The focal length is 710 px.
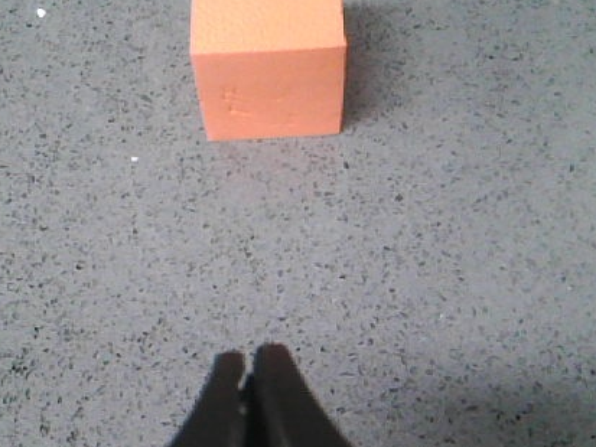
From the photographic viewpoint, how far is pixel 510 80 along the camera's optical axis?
0.333 metres

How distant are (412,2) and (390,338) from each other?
17.3 centimetres

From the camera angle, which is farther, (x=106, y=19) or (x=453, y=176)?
(x=106, y=19)

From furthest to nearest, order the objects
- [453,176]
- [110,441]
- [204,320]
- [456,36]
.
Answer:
[456,36] → [453,176] → [204,320] → [110,441]

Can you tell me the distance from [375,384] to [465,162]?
10.6 cm

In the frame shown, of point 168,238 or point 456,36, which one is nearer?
point 168,238

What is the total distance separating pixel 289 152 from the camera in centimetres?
31.7

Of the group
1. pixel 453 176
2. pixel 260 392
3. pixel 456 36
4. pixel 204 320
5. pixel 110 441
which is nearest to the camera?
pixel 260 392

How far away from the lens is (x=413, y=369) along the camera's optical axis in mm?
273

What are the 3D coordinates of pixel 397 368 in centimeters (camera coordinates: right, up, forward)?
(3.7, -5.5, 27.3)

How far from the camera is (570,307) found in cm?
28.4

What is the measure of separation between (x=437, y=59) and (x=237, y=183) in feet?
0.372

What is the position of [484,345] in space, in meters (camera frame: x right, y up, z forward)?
(0.070, -0.046, 0.277)

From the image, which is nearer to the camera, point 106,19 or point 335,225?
point 335,225

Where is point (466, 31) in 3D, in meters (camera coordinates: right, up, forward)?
(0.080, 0.092, 0.346)

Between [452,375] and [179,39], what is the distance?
202 millimetres

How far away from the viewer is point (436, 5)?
0.354 metres

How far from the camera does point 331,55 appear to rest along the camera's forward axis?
270mm

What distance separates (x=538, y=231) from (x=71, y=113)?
214mm

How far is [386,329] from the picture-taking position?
280 mm

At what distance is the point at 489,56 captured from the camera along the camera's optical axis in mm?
339

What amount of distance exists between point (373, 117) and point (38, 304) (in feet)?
0.547

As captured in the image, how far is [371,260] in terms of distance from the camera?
0.962 ft
